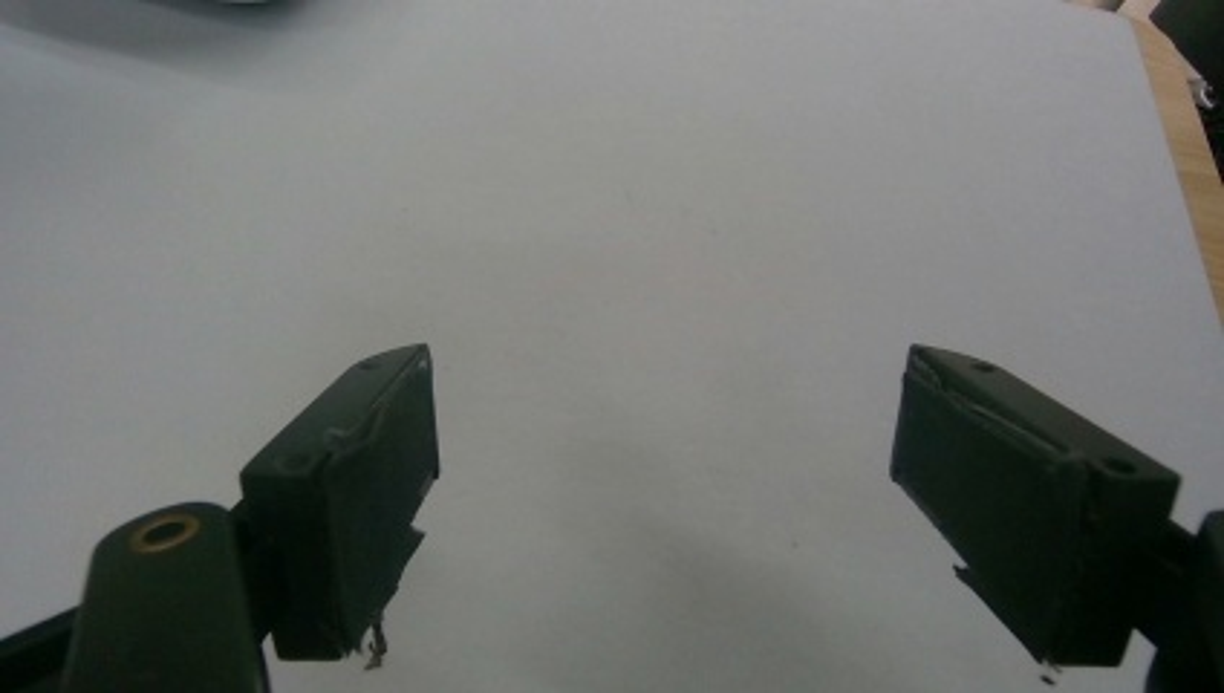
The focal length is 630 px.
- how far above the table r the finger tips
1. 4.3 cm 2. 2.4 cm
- 1
